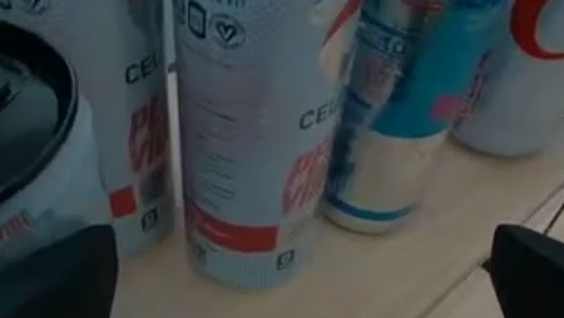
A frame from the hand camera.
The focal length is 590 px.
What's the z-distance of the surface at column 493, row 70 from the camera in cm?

~28.1 centimeters

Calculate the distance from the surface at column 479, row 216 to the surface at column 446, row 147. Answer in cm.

~4.6 centimeters

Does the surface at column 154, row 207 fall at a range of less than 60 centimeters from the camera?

Yep

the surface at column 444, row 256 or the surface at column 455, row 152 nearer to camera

The surface at column 444, row 256

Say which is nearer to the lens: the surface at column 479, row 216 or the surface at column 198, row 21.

The surface at column 198, row 21

